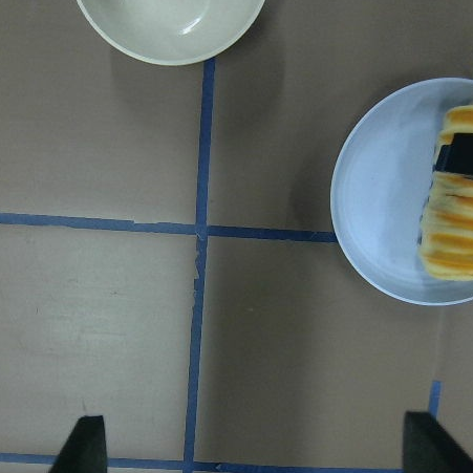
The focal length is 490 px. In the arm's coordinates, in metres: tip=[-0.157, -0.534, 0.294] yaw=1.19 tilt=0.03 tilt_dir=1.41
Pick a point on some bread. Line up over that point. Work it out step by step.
Bread: at (458, 220)
Where the gripper would land: (220, 276)
Offset right in the picture ≈ 0.202 m
Offset up in the picture ≈ 0.050 m
Picture right, in the arm's axes = (cos(yaw), sin(yaw)) = (cos(1.19), sin(1.19)) = (0.372, 0.928)
Picture up, in the arm's axes = (-sin(yaw), cos(yaw)) = (-0.928, 0.372)
Move = offset right * picture right + offset up * picture up = 0.202 * (0.372, 0.928) + 0.050 * (-0.928, 0.372) = (0.029, 0.206) m
Goal = tip + move = (-0.157, -0.534) + (0.029, 0.206) = (-0.128, -0.328) m
Distance to move = sqrt(0.029^2 + 0.206^2) = 0.208 m
Lined up already (within 0.02 m)? 0.208 >= 0.02, so no
